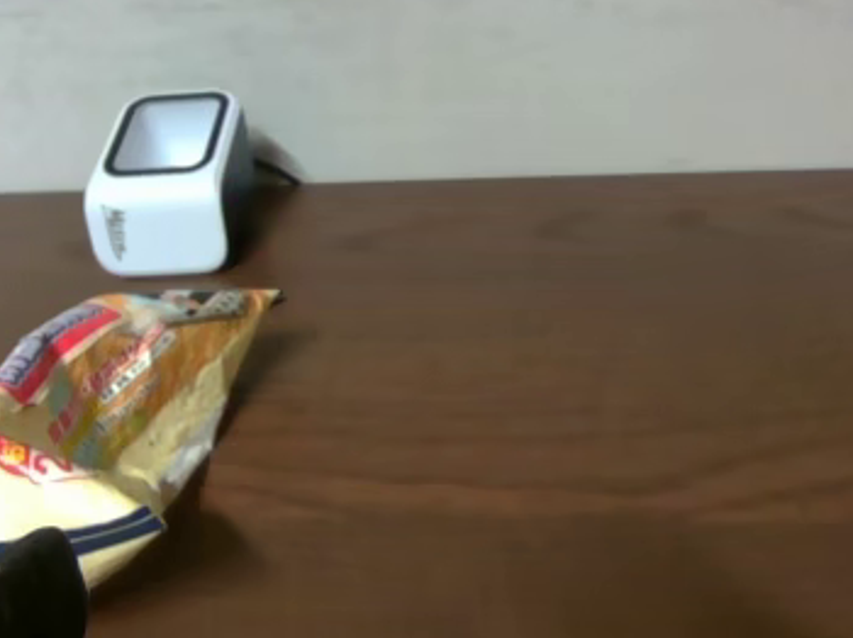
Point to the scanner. (169, 181)
